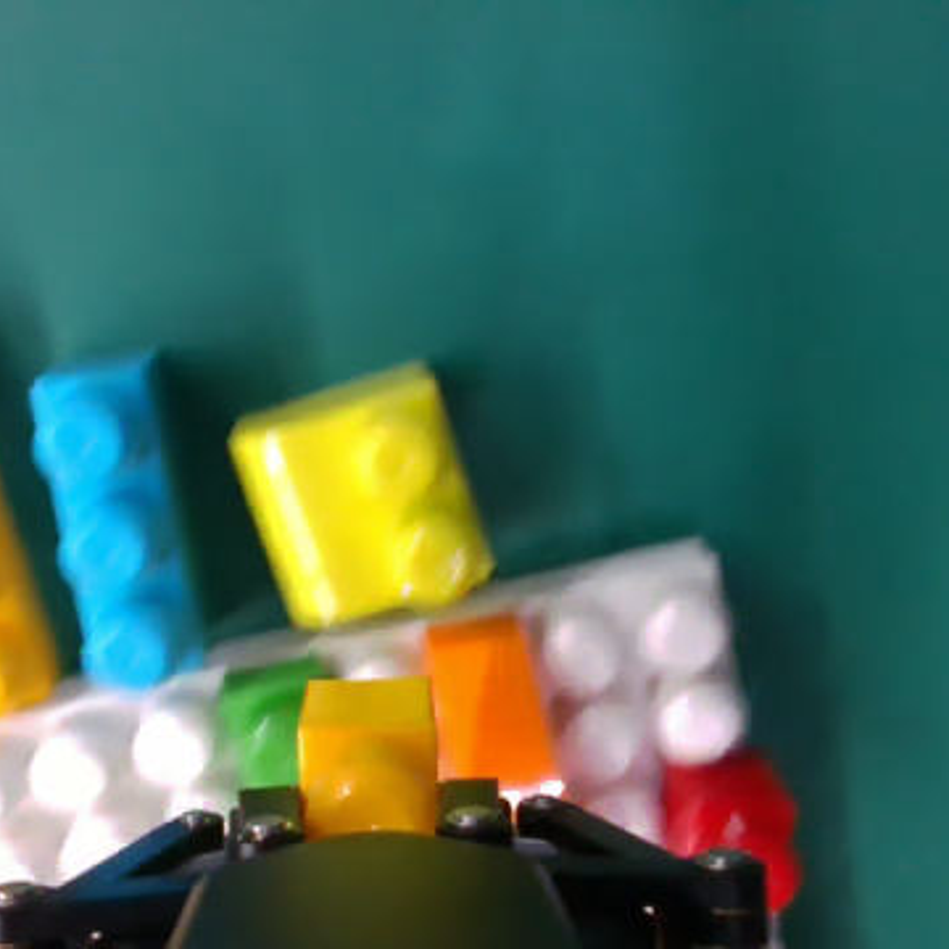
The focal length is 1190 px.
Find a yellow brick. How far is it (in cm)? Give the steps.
Location: (351, 473)
Edge pixels: (325, 390), (394, 608)
Size in pixels = √((394 - 325)² + (608 - 390)²) = 229 px
Actual size ≈ 7.0 cm
Depth = focal length · actual size / size in pixels = 1190 · 7.0 / 229 = 36.4 cm
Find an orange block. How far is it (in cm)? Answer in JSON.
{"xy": [491, 710], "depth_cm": 35.6}
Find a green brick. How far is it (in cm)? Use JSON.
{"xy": [262, 689], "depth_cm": 36.0}
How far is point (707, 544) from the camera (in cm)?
40.2
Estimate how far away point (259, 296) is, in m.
0.371
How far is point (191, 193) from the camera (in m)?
0.362
